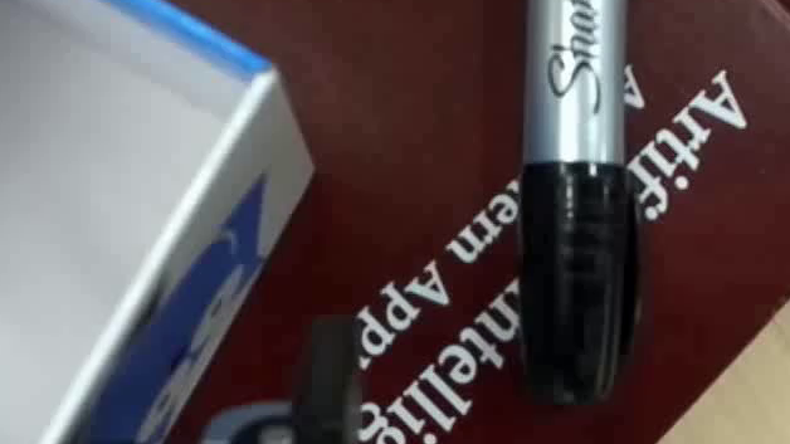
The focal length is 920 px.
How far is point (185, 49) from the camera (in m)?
0.118
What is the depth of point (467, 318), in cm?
20.6
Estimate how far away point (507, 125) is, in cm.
20.7
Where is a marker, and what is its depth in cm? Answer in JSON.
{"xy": [580, 224], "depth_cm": 18.6}
